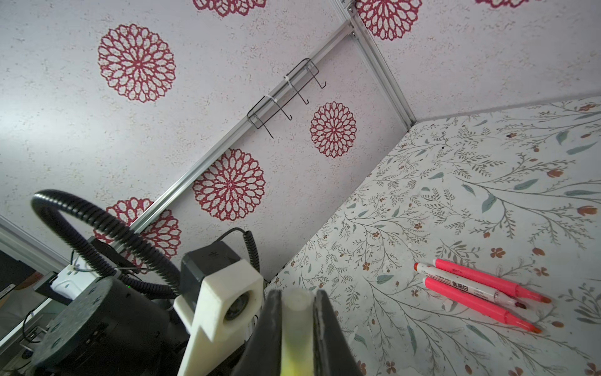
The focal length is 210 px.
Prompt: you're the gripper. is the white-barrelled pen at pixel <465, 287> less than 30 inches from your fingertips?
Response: Yes.

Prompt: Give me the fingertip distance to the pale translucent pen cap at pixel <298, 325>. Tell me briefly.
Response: Approximately 0.4 inches.

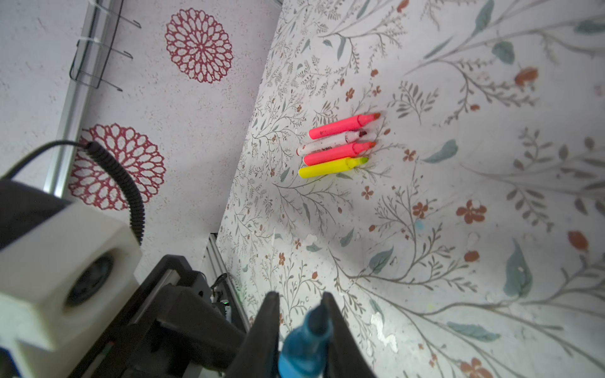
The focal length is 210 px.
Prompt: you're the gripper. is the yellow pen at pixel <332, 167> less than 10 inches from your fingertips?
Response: Yes.

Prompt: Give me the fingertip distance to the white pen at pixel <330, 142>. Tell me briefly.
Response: Approximately 8.4 inches.

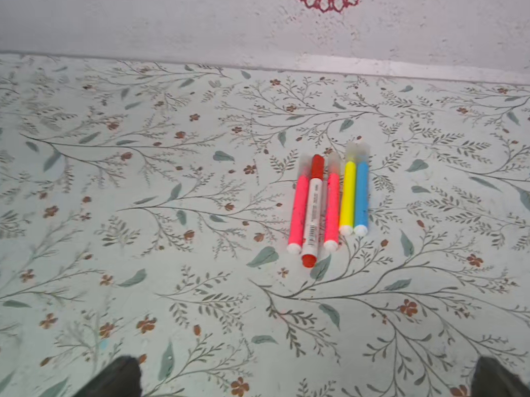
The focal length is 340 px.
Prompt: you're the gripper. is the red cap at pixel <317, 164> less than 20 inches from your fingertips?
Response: Yes.

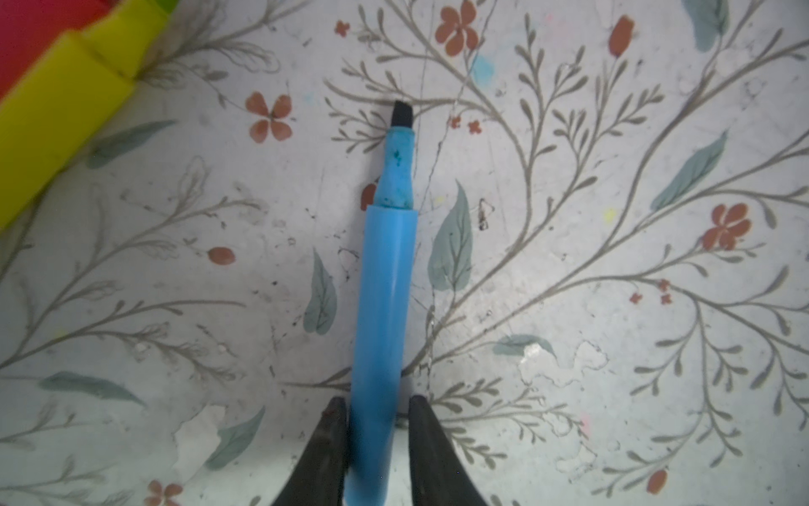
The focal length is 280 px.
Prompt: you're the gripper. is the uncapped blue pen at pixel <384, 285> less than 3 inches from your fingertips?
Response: Yes.

